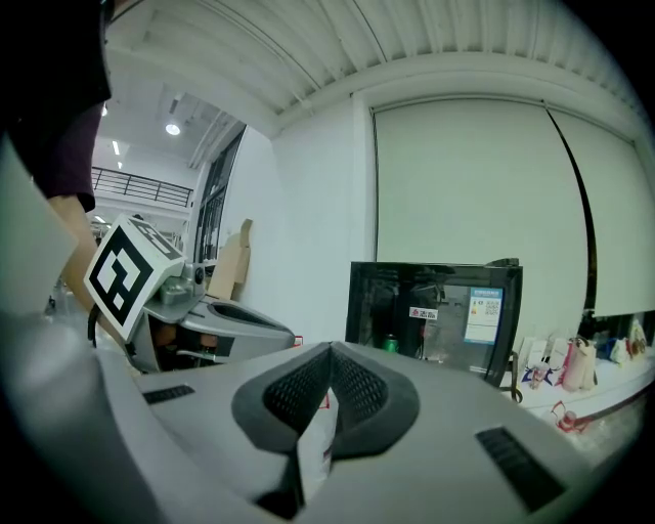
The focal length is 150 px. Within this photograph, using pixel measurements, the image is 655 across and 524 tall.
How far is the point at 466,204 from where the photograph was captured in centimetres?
79.4

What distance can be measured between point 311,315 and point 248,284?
0.958 meters

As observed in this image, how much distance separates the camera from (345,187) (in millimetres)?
1067

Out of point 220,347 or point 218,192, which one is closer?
point 220,347

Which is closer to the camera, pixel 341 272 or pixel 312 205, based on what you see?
pixel 341 272

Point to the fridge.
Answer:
(435, 306)

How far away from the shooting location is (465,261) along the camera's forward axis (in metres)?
0.800

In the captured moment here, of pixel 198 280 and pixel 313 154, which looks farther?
pixel 313 154

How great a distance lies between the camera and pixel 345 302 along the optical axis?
3.230ft

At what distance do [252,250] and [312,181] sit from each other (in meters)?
1.026

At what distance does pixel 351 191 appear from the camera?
40.63 inches

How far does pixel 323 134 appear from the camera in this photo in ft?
4.137

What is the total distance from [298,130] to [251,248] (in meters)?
1.528

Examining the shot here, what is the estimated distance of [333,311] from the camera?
1.017 meters

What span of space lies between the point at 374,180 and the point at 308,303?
106.5 cm

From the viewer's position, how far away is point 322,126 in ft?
4.221

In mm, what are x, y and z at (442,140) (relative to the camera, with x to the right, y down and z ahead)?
(858, -934, 847)

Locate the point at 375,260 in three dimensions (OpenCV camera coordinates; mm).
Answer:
(319, -13, 1090)
